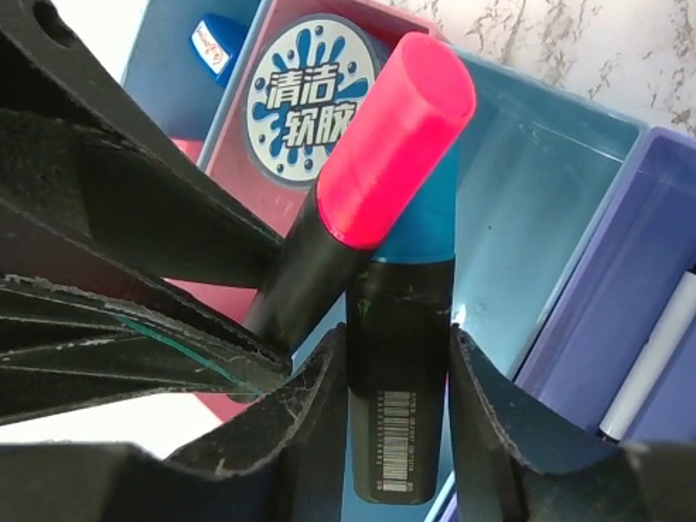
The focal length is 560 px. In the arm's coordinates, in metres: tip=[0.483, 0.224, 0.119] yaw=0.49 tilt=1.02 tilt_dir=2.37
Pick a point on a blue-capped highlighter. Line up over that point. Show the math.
Blue-capped highlighter: pixel (409, 294)
Where the gripper would land: (400, 344)
Offset right in the picture ≈ 0.013 m
Offset up in the picture ≈ 0.012 m
Picture right, in the arm's axes = (cos(yaw), sin(yaw)) = (cos(0.49), sin(0.49)) = (0.882, 0.471)
Picture up, in the arm's axes = (-sin(yaw), cos(yaw)) = (-0.471, 0.882)
Move = offset right × picture right + offset up × picture up = 0.013 × (0.882, 0.471) + 0.012 × (-0.471, 0.882) = (0.006, 0.017) m
Target = tip + move = (0.483, 0.224) + (0.006, 0.017) = (0.489, 0.241) m
Length of the move = √(0.006² + 0.017²) = 0.018 m
Lined up before the move (within 0.02 m)? 0.018 < 0.02, so yes
